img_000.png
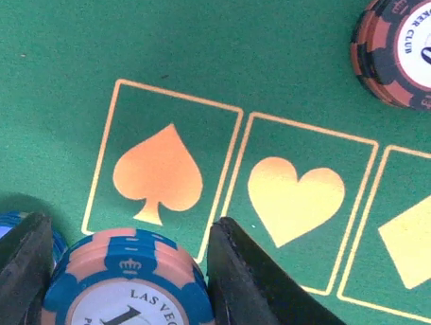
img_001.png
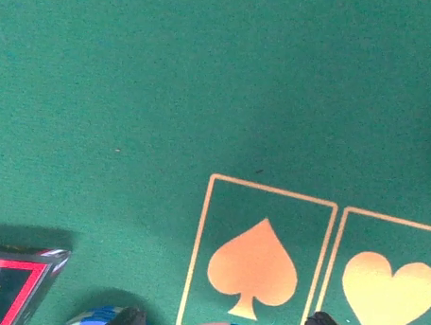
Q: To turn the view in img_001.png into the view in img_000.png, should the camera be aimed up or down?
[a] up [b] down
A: b
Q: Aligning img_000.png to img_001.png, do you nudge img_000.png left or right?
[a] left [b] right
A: b
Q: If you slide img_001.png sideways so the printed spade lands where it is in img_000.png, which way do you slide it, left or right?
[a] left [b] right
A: a
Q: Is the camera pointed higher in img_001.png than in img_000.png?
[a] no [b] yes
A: b
